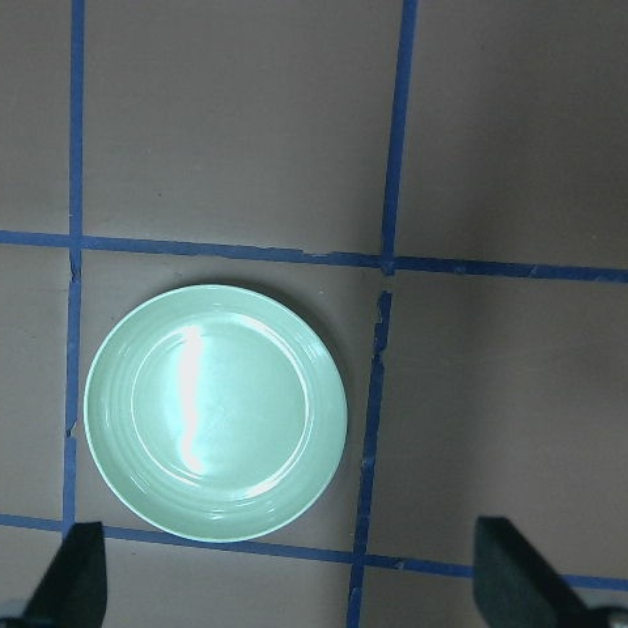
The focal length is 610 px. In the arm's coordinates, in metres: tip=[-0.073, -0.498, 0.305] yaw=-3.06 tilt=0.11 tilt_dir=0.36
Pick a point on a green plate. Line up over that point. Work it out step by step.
Green plate: pixel (215, 412)
Going straight down, the gripper lands at: (295, 336)
Offset right in the image ≈ -0.063 m
Offset up in the image ≈ -0.062 m
Image right, in the arm's axes = (cos(yaw), sin(yaw)) = (cos(-3.06), sin(-3.06)) = (-0.997, -0.082)
Image up, in the arm's axes = (-sin(yaw), cos(yaw)) = (0.082, -0.997)
Move = offset right * image right + offset up * image up = -0.063 * (-0.997, -0.082) + (-0.062) * (0.082, -0.997) = (0.058, 0.067) m
New position = tip + move = (-0.073, -0.498) + (0.058, 0.067) = (-0.015, -0.431) m
Length of the move = sqrt(0.058^2 + 0.067^2) = 0.089 m
Lined up already (within 0.02 m)? 0.089 >= 0.02, so no
